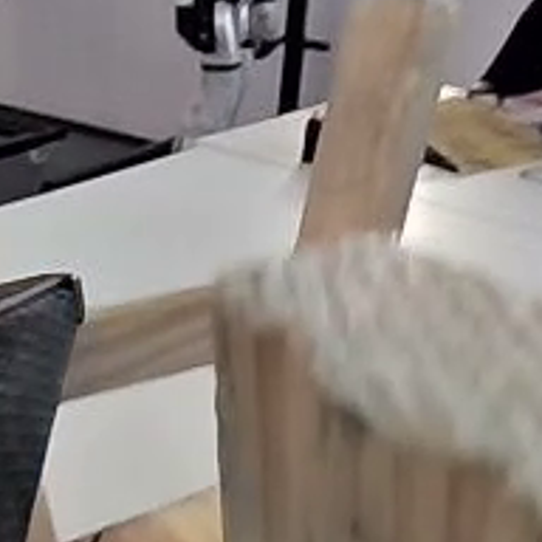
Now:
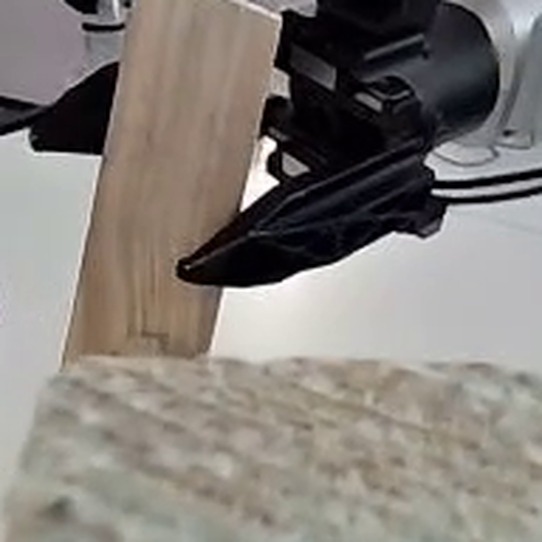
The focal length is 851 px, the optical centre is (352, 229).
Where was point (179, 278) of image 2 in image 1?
moved
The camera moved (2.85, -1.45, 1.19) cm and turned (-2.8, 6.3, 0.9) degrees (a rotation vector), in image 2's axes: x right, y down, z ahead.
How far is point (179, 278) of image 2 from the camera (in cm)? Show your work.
Same point in image 1: it moved, so can't triangulate
Depth by eye ≈ 24.4 cm
